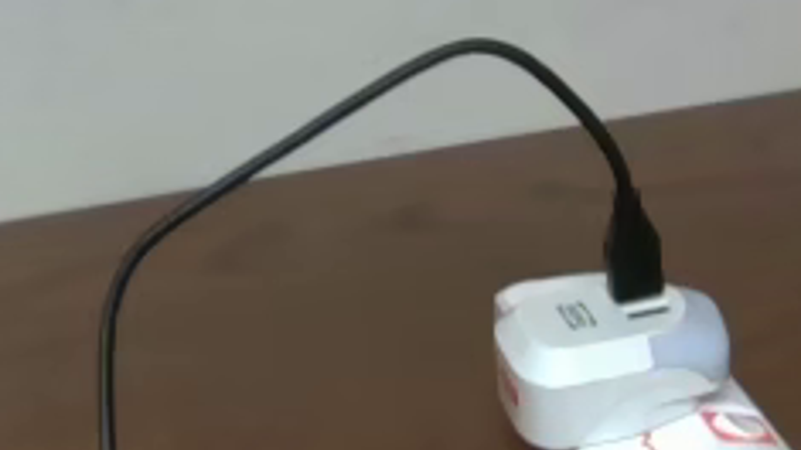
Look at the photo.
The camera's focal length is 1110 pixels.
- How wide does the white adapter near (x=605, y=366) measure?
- It measures about 4.9 cm.
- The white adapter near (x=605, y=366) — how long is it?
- Roughly 6.9 cm.
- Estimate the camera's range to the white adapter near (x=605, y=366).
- I'd estimate 33.0 cm.
